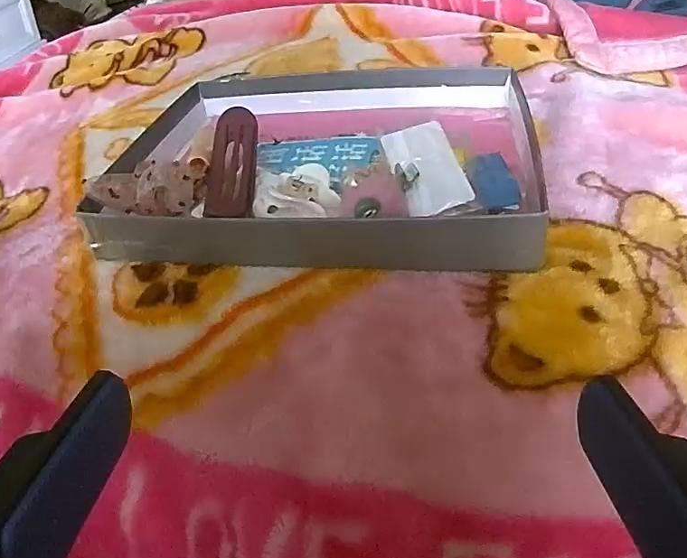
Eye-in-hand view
Input: Can you tell if pixel (403,30) is closer to the camera than pixel (24,525)?
[1] No
[2] Yes
Output: [1]
Input: Can you tell if pixel (623,108) is closer to the camera than pixel (67,330)?
[1] Yes
[2] No
Output: [2]
Input: Can you tell if pixel (258,2) is closer to the camera than pixel (174,265)?
[1] Yes
[2] No
Output: [2]
Input: Could you tell me how far apart pixel (24,525) and pixel (258,2) really are?
[1] 85 centimetres
[2] 142 centimetres
Output: [1]
Input: Give an estimate of the distance between pixel (403,30) and pixel (174,265).
[1] 9 centimetres
[2] 43 centimetres
[3] 20 centimetres
Output: [2]
Input: So how far away from us is pixel (639,527) in this picture?
[1] 2 centimetres
[2] 3 centimetres
[3] 5 centimetres
[4] 8 centimetres
Output: [4]
